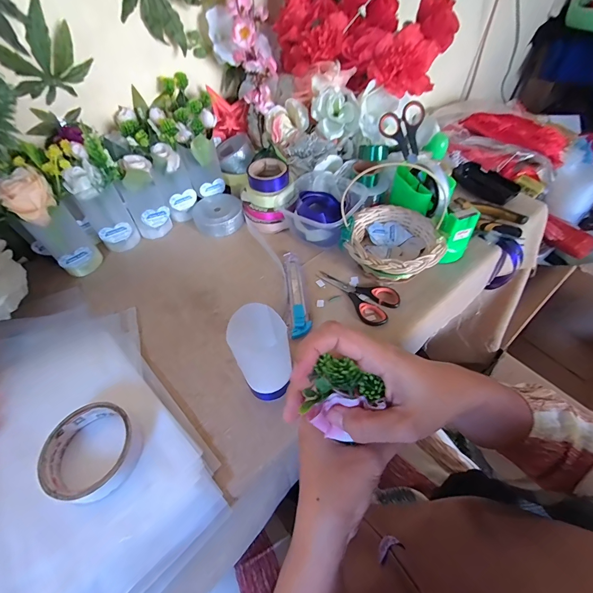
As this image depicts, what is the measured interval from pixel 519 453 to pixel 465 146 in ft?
2.824

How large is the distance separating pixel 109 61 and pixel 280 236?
0.341 m

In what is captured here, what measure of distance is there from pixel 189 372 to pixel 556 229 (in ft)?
2.883

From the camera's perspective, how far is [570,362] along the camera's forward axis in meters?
0.852

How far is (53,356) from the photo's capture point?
15.97 inches

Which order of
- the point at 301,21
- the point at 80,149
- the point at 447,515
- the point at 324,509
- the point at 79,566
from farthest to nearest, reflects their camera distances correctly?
1. the point at 301,21
2. the point at 80,149
3. the point at 447,515
4. the point at 79,566
5. the point at 324,509

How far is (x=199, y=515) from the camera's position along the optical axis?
0.305 meters

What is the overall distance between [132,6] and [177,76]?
0.095 m

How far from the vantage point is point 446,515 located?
0.323 meters

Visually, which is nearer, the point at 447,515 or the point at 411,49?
the point at 447,515

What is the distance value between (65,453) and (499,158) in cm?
106.4

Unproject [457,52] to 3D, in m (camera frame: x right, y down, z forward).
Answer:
(0.554, -0.841, 1.126)

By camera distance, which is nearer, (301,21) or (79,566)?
(79,566)

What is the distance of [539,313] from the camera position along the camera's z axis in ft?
2.841

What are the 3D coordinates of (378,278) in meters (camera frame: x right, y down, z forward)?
(0.114, -0.025, 0.454)

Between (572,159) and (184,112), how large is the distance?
102.4 centimetres

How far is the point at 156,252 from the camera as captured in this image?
20.39 inches

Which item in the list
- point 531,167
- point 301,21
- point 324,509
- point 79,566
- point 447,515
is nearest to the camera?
point 324,509

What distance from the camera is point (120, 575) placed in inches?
10.91

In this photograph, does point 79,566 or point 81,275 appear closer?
point 79,566

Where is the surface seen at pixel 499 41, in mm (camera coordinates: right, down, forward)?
(634, -794, 1019)

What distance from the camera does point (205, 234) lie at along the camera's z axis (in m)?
0.538

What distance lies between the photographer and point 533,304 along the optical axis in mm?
863
